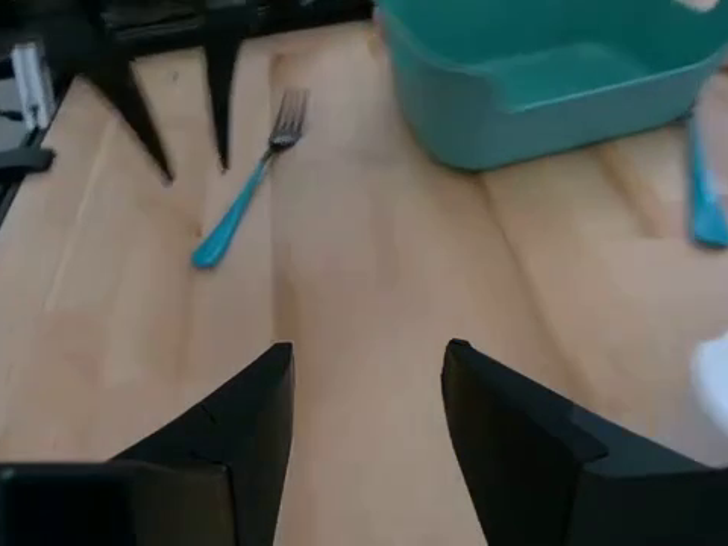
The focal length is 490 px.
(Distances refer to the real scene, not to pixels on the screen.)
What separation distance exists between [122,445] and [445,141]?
24.5cm

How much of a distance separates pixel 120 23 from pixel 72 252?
316 millimetres

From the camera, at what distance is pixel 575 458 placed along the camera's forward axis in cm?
6.2

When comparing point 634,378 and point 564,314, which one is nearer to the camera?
point 634,378

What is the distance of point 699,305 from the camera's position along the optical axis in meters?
0.250

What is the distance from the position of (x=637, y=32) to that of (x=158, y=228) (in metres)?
0.369

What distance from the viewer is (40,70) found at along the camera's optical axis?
1.345ft

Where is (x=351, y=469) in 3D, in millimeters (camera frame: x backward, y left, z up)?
(-207, 6, -83)

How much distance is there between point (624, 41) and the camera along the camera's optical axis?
384 mm

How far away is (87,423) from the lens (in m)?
0.225

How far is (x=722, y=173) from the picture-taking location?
0.311 meters

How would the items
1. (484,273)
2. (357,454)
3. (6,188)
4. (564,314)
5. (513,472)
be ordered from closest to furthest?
1. (513,472)
2. (357,454)
3. (564,314)
4. (484,273)
5. (6,188)

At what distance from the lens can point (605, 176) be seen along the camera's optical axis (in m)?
0.316

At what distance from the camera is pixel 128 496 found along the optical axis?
0.034m

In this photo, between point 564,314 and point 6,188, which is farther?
point 6,188

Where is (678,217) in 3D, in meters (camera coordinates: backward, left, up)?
(-0.289, -0.177, 0.031)

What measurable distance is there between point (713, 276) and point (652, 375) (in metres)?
0.073
